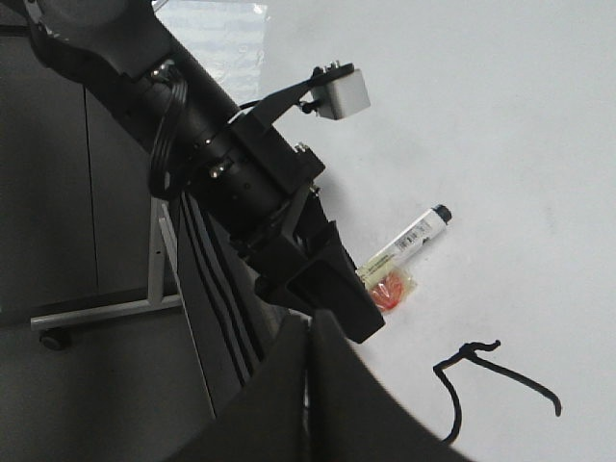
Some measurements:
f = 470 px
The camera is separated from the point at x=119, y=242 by 1129 millimeters.
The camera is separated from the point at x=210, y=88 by 256 millimeters.
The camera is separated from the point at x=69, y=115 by 885 millimeters.
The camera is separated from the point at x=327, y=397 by 76 millimeters.
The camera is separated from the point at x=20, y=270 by 1119 millimeters.
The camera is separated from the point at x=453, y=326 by 301 millimeters.
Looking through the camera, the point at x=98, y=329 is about 1303 millimeters away.
